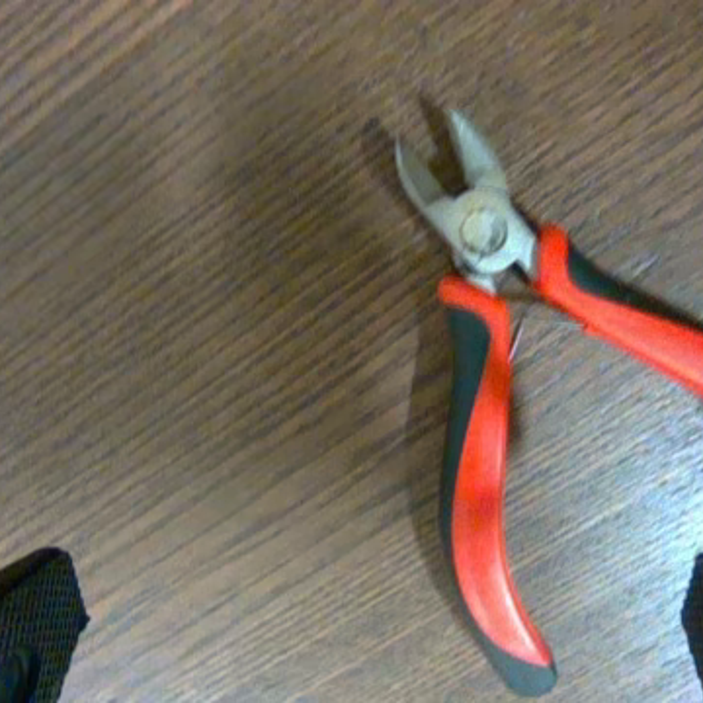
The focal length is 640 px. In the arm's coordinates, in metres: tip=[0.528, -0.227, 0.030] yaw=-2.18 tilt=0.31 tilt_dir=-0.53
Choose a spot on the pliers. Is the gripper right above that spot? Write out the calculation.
Pliers: at (487, 233)
Spot straight below the gripper: (379, 497)
Gap right in the image ≈ 0.019 m
Gap up in the image ≈ 0.053 m
Image right, in the arm's axes = (cos(yaw), sin(yaw)) = (cos(-2.18), sin(-2.18)) = (-0.572, -0.820)
Image up, in the arm's axes = (-sin(yaw), cos(yaw)) = (0.820, -0.572)
Move = gap right * image right + gap up * image up = 0.019 * (-0.572, -0.820) + 0.053 * (0.820, -0.572) = (0.033, -0.046) m
Target = tip + move = (0.528, -0.227) + (0.033, -0.046) = (0.561, -0.273) m
Length of the move = sqrt(0.033^2 + (-0.046)^2) = 0.057 m
Lined up (within 0.02 m)? 0.057 >= 0.02, so no
